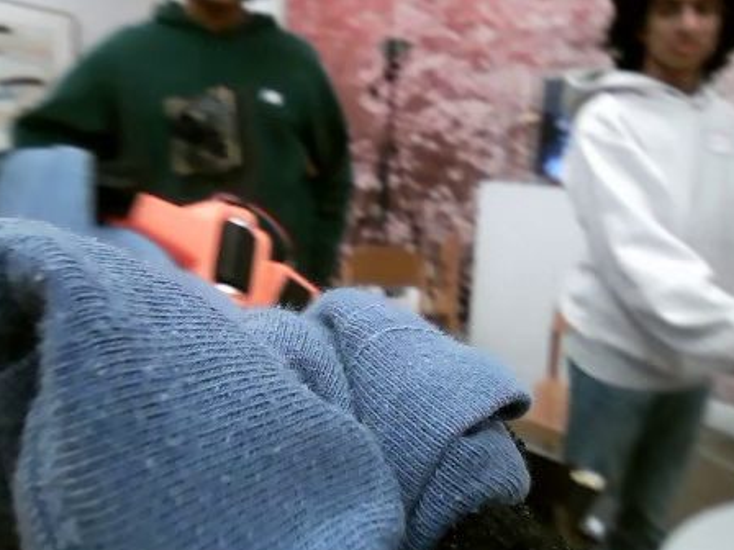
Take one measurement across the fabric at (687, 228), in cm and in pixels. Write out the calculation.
Real span ≈ 50.9 cm
Edge pixels: (687, 95), (687, 385)
Span in the image = 385 − 95 = 290 px
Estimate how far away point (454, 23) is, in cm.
285.0
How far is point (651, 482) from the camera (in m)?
1.095
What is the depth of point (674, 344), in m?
0.873
